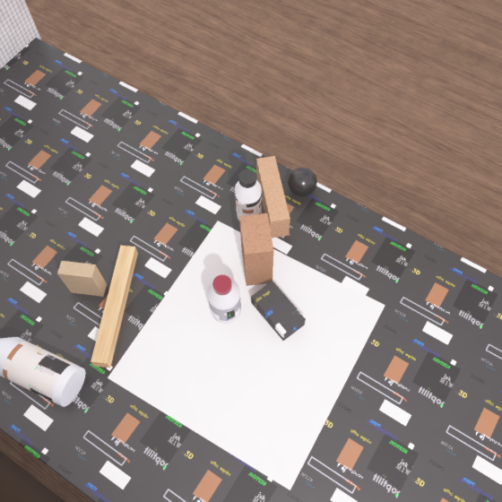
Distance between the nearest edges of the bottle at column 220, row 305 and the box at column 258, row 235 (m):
0.029 metres
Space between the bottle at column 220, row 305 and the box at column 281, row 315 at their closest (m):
0.018 metres
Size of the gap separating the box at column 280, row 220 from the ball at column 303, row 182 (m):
0.018 metres
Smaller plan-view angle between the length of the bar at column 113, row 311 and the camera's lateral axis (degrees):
83°
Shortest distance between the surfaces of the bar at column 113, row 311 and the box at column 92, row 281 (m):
0.015 metres
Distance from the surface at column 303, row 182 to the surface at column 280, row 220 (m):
0.098 metres
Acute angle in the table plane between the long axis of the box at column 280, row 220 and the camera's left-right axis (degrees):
80°
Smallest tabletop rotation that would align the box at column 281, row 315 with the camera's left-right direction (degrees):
52°
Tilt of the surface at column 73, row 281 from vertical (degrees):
0°
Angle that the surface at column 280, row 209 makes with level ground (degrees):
0°
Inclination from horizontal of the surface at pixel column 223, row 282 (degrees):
0°
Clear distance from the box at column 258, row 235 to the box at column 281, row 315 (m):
0.009 metres
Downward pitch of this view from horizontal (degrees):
63°
